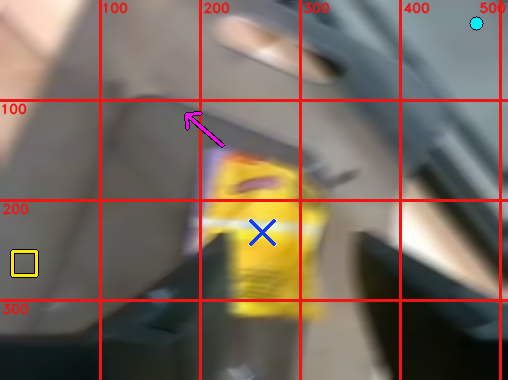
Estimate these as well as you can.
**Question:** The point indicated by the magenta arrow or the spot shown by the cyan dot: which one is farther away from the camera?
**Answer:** The spot shown by the cyan dot.

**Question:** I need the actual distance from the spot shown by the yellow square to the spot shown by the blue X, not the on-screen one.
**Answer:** Approximately 103 mm.

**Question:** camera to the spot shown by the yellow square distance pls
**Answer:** Approximately 172 mm.

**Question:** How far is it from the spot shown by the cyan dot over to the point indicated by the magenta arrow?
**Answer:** Approximately 1944 mm.

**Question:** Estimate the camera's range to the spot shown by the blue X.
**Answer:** Approximately 187 mm.

